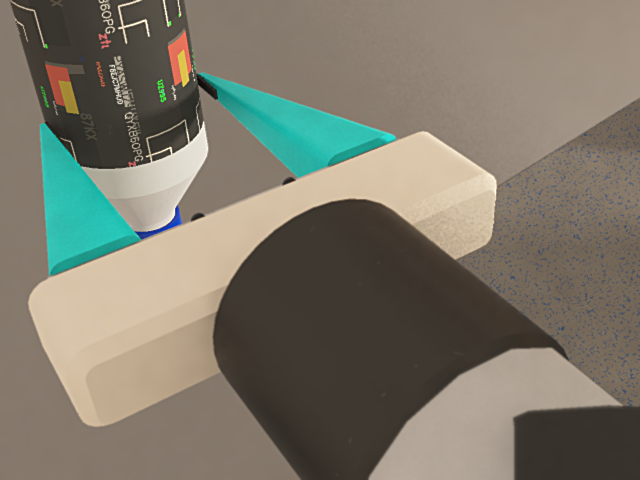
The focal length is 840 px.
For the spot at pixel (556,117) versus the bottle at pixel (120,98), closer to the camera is the bottle at pixel (120,98).
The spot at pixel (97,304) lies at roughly 23.6 centimetres from the camera.
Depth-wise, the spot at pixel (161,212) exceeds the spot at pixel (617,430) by 23.8 centimetres.
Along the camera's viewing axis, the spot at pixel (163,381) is 23.9 centimetres out.
